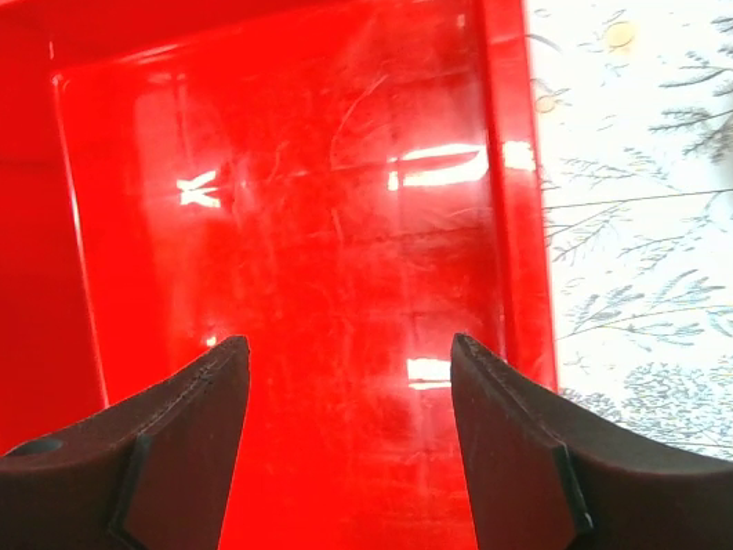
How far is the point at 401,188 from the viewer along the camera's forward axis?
27.8 cm

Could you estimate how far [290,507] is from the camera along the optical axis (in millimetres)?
317

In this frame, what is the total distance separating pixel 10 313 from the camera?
0.958ft

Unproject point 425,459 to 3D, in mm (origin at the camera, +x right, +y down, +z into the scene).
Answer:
(32, 99, 291)

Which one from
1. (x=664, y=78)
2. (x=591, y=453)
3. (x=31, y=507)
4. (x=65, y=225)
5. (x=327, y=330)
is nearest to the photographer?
(x=31, y=507)

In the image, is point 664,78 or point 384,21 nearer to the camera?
point 664,78

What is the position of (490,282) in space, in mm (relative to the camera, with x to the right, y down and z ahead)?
(62, 4, 271)

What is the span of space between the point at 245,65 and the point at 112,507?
270 mm

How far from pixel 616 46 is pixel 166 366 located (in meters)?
0.297

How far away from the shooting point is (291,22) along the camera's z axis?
11.11 inches

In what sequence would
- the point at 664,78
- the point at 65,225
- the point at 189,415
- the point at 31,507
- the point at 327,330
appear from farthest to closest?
the point at 65,225 > the point at 327,330 > the point at 664,78 > the point at 189,415 > the point at 31,507

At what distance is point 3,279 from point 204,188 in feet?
0.394

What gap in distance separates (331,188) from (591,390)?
0.166 metres

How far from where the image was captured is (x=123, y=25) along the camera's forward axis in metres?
0.277

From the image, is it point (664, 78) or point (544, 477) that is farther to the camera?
point (664, 78)

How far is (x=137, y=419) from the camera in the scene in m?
0.087

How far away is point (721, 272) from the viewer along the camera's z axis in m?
0.248

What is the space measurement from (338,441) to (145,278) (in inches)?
5.95

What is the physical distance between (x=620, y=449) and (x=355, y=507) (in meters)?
0.260

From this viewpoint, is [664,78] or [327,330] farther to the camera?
[327,330]

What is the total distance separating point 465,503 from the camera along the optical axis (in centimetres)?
28.8

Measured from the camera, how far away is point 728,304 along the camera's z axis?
0.814ft

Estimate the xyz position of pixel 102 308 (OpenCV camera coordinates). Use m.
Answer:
(-0.166, 0.021, 0.337)
